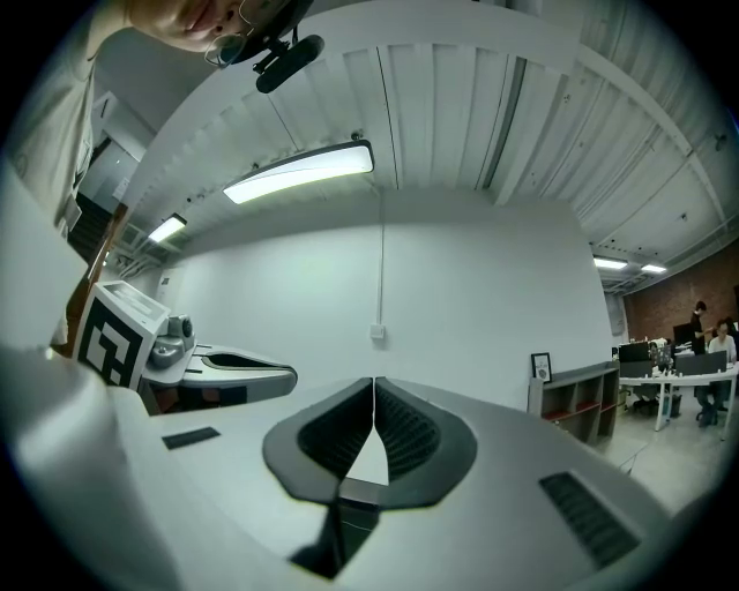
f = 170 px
<question>what is distance between the pale wall at x=462, y=289 and the spot at x=392, y=290
A rough figure will do. Use a full sentence. (Use "unknown" if it's out of view.)</question>
<answer>A string stretched from the pale wall at x=462, y=289 to the spot at x=392, y=290 would measure 19in.</answer>
